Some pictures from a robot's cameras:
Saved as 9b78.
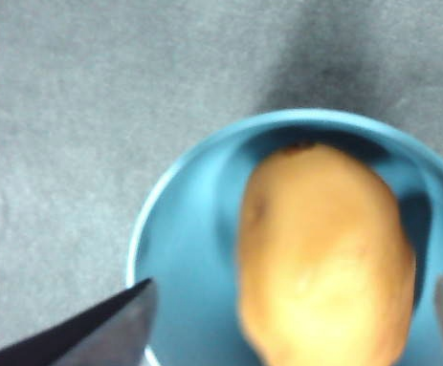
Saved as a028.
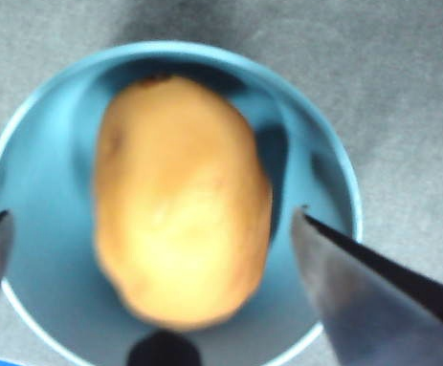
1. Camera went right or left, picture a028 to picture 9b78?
left
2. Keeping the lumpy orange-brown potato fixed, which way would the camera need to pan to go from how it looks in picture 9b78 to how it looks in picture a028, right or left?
right
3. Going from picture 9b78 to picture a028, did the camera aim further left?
no
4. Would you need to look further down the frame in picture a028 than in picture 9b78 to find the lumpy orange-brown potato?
no
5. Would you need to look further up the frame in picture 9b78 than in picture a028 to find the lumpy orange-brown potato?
no
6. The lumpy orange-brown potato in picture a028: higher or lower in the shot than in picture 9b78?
higher
